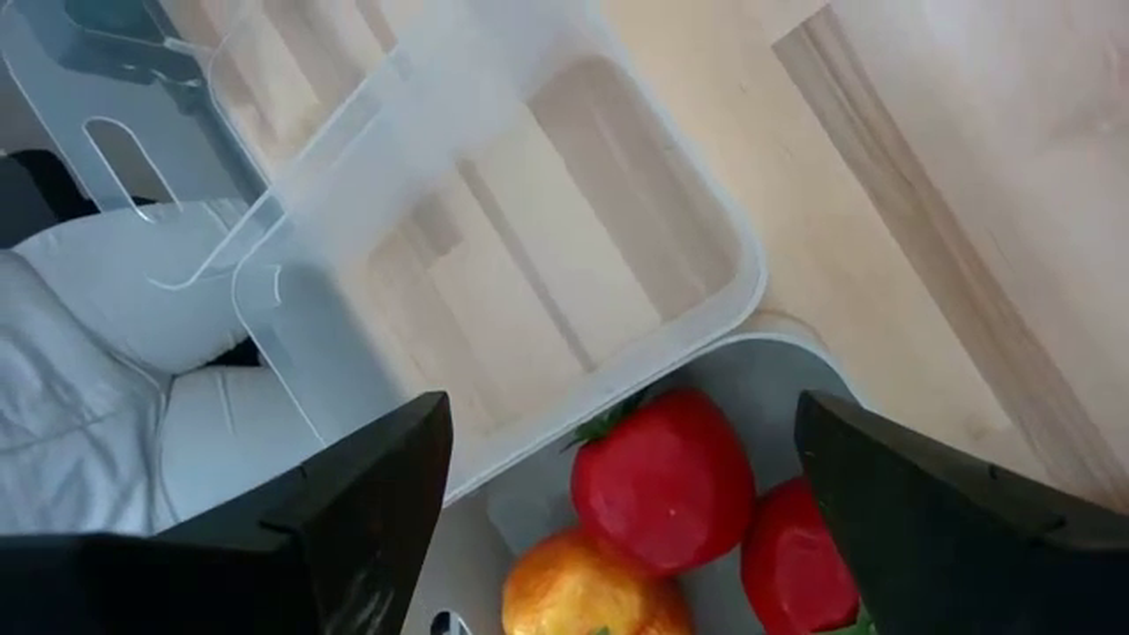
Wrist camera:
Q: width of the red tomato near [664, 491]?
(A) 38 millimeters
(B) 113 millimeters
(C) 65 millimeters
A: (C)
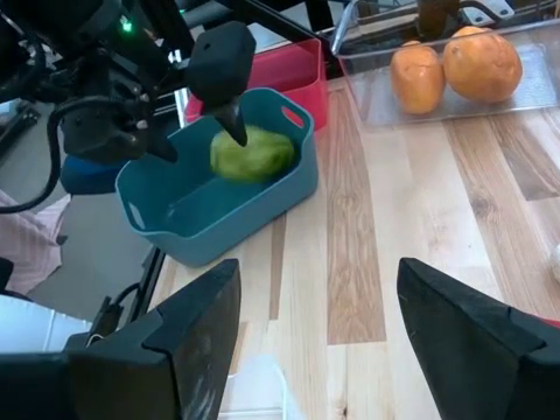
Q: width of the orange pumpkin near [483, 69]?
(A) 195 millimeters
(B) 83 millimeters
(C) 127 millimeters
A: (B)
